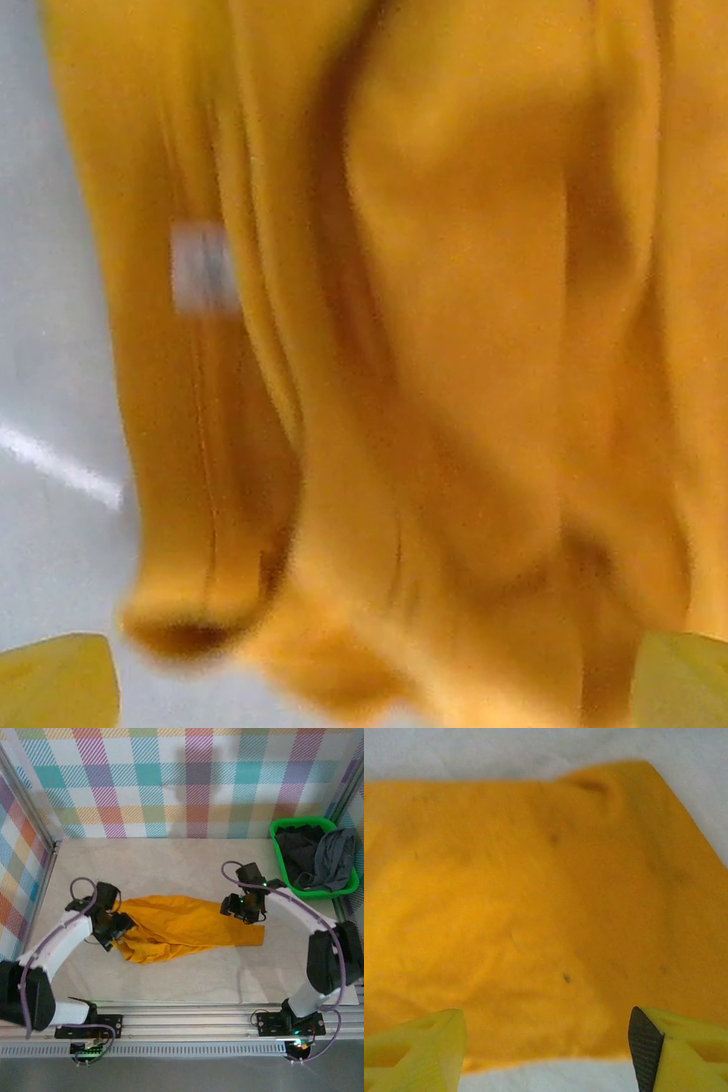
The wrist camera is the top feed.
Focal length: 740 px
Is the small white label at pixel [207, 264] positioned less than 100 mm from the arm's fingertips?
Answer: Yes.
